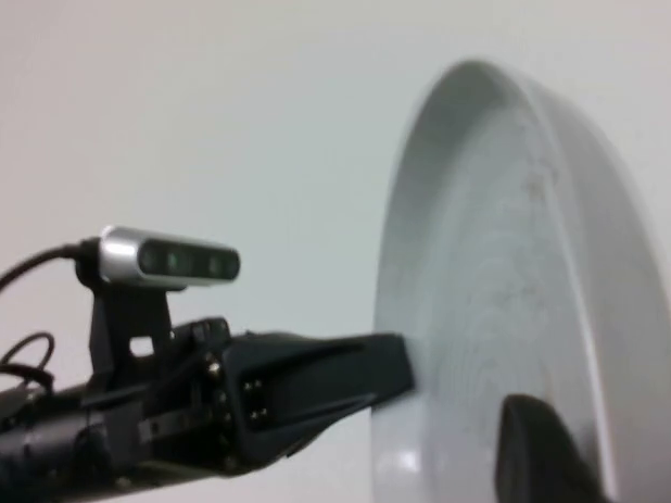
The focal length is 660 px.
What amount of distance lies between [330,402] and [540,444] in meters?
0.16

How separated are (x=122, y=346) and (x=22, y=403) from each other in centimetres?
4.9

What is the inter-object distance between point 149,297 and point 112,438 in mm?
79

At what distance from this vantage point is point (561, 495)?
82 millimetres

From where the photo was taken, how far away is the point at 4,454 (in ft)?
0.87

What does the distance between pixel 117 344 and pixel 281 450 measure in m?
0.08

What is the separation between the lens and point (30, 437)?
10.44 inches

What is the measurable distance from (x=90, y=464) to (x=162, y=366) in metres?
0.04

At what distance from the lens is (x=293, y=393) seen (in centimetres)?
24.5

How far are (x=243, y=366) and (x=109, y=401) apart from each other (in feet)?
0.18

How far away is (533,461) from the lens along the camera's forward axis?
93 mm

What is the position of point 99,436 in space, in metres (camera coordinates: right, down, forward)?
(-0.089, 0.069, 0.248)

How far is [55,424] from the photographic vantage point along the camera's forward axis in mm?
262

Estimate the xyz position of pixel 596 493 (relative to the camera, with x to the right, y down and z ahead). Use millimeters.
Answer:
(33, 30, 82)

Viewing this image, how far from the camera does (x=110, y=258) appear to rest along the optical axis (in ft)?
0.96

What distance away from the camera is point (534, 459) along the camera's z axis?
93 mm

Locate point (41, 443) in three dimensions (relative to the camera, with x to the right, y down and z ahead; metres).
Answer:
(-0.116, 0.076, 0.262)

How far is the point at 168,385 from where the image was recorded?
0.24 m
